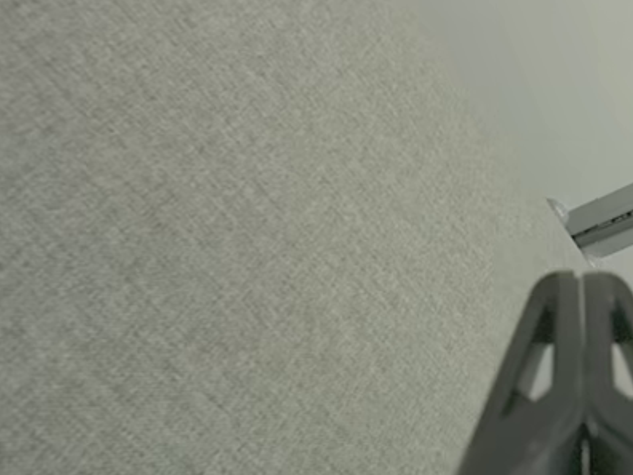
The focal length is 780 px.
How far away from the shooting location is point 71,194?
0.20 metres

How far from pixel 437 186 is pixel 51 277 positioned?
6.67 inches

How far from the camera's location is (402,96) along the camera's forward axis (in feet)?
1.10

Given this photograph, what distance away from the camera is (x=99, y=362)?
0.19 metres

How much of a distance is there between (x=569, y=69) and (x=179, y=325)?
602 mm

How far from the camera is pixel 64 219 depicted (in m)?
0.20

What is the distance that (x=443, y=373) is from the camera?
0.884 feet

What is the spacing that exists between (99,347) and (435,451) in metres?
0.11

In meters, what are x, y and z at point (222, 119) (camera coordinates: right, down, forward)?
(-0.025, -0.034, 0.247)

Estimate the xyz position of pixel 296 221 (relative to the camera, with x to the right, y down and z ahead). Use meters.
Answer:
(-0.005, -0.005, 0.251)

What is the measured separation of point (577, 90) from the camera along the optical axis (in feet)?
2.37

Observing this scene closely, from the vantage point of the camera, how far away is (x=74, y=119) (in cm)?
21.1

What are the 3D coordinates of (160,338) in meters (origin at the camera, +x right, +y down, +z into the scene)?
(-0.033, 0.023, 0.201)

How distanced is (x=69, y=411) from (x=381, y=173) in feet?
0.48

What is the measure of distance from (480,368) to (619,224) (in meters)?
0.55

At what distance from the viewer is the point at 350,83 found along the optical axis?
12.16 inches

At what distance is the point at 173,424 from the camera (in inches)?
7.61
